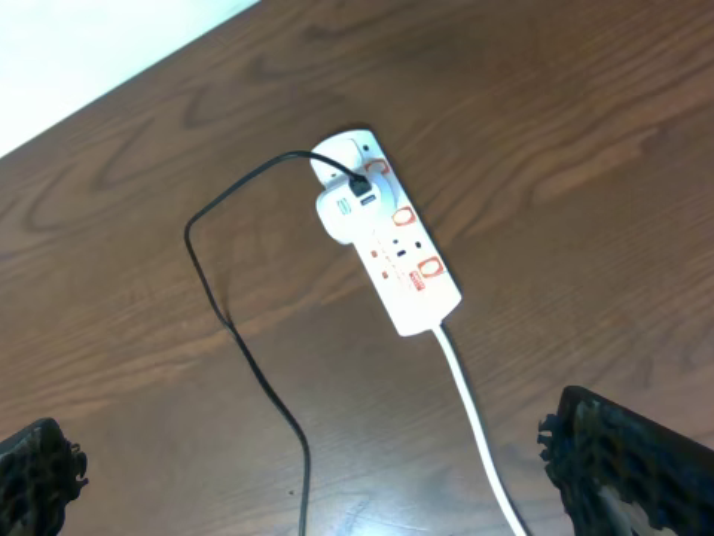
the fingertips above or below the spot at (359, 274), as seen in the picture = below
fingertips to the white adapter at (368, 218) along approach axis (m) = 0.336
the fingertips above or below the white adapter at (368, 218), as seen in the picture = below
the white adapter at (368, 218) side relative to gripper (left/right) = right
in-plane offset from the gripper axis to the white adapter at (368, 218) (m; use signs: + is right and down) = 0.064, 0.068
